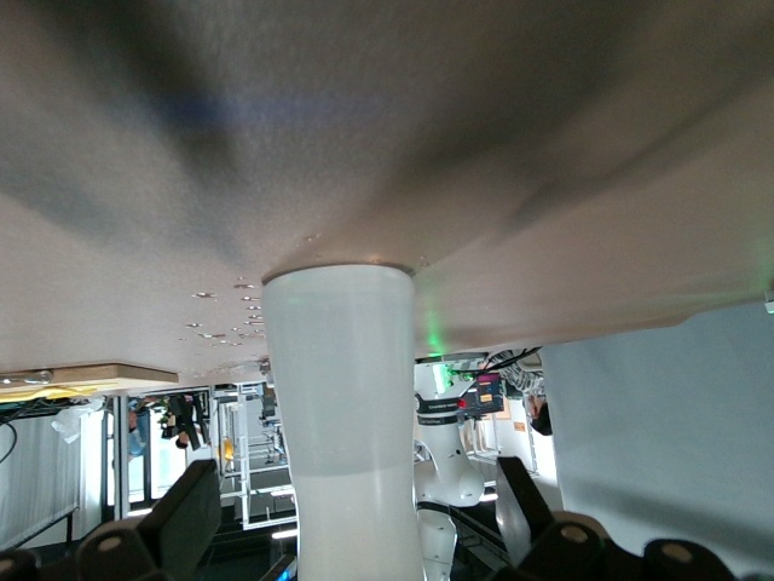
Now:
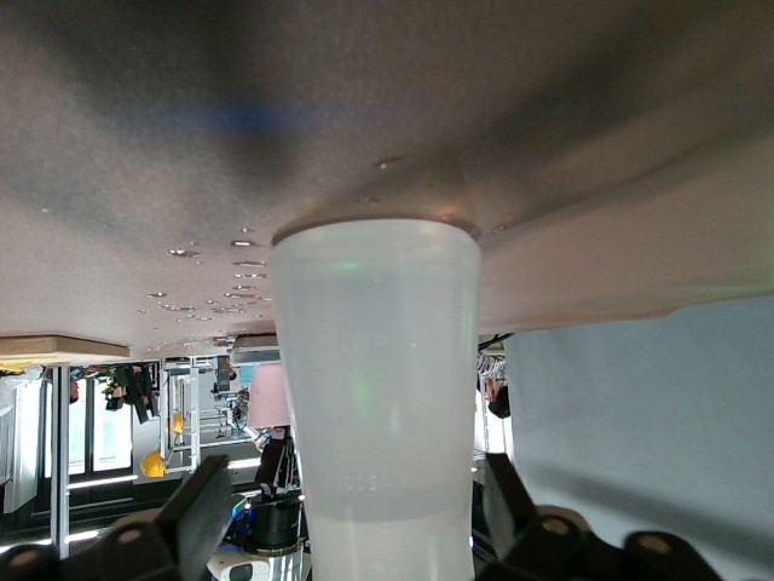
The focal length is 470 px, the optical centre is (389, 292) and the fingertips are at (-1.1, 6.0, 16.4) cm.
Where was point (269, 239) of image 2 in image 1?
[259, 282]
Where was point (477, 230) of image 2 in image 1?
[408, 268]
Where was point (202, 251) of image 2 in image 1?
[216, 292]
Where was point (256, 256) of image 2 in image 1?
[256, 293]
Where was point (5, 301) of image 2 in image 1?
[71, 332]
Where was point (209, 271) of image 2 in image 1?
[226, 306]
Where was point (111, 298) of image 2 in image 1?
[157, 329]
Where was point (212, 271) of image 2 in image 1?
[228, 306]
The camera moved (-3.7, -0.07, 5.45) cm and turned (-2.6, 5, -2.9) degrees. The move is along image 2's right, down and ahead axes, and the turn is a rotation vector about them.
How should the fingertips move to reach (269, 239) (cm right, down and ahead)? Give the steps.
Same point in image 1: (259, 282)
Lens distortion: small
Corrected for the turn = (259, 282) rotated by (2.6, -5, 2.9) degrees = (215, 252)
Disparity in x = 215 - 269 = -54 px
Pixels from centre = 215 - 389 = -174 px
Depth = (focal length * move right - pixels from centre * move ahead) / disparity = (470 * (-3.7) - (-174) * 5.45) / (-54) = (-1739 - (-948.3)) / (-54) = -790.7 / (-54) = 14.6 cm
Right of the camera = (x - centre x) * depth / focal length = (269 - 389) * 14.6 / 470 = -3.7 cm
Down from the camera = (y - centre y) * depth / focal length = (239 - 292) * 14.6 / 470 = -1.6 cm
From the fingertips = (right, down, depth) - fingertips = (-3.7, -1.6, 14.6) - (-1.1, 6.0, 16.4) = (-2.6, -7.6, -1.8) cm
Is that point where the fingertips would close? no
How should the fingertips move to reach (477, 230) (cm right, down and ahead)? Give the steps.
Same point in image 1: (408, 268)
Lens distortion: small
Corrected for the turn = (408, 268) rotated by (2.6, -5, 2.9) degrees = (369, 246)
Disparity in x = 369 - 477 = -108 px
Pixels from centre = 369 - 389 = -20 px
Depth = (focal length * move right - pixels from centre * move ahead) / disparity = (470 * (-3.7) - (-20) * 5.45) / (-108) = (-1739 - (-109)) / (-108) = -1630 / (-108) = 15.1 cm
Right of the camera = (x - centre x) * depth / focal length = (477 - 389) * 15.1 / 470 = 2.8 cm
Down from the camera = (y - centre y) * depth / focal length = (230 - 292) * 15.1 / 470 = -2.0 cm
From the fingertips = (right, down, depth) - fingertips = (2.8, -2.0, 15.1) - (-1.1, 6.0, 16.4) = (3.9, -8.0, -1.3) cm
Is that point where the fingertips would close? no
